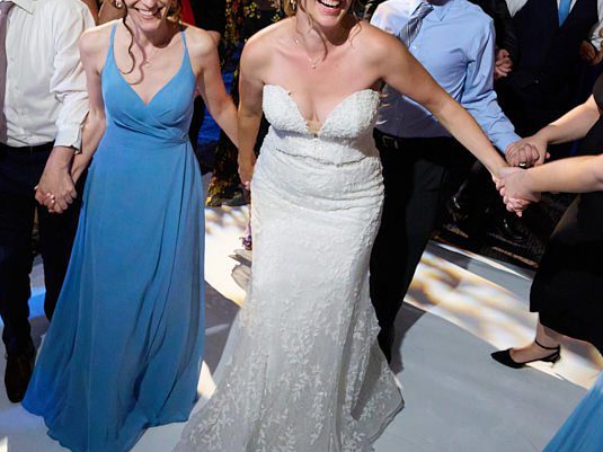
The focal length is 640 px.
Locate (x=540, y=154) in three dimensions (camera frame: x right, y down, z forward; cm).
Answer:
(87, -27, 238)

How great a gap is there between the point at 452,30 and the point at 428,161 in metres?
0.55

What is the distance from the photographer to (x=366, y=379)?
2614 millimetres

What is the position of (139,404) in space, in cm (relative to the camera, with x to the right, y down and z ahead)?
(-64, 68, 251)

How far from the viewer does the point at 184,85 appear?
6.98ft

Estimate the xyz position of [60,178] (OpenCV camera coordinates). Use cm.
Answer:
(-86, -17, 223)

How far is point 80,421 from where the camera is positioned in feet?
7.89

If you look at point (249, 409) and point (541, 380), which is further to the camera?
point (541, 380)

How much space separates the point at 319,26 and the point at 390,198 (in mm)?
976

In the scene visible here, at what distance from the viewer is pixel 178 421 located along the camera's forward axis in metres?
2.59

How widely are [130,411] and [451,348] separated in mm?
1566

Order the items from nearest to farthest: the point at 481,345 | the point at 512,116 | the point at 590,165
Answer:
the point at 590,165 < the point at 481,345 < the point at 512,116

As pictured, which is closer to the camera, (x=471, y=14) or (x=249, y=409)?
(x=249, y=409)

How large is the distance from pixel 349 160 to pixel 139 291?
87 cm

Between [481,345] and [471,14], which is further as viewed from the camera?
[481,345]

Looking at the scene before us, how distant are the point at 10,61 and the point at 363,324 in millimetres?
1612

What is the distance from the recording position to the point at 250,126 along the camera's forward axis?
2.45 meters

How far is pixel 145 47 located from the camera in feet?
7.03

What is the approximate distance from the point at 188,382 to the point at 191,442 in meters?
0.31

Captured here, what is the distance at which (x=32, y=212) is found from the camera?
8.29ft

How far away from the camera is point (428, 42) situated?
2654 millimetres

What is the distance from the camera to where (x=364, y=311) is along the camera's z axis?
232cm

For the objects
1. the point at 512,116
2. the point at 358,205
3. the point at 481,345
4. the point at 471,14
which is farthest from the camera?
the point at 512,116
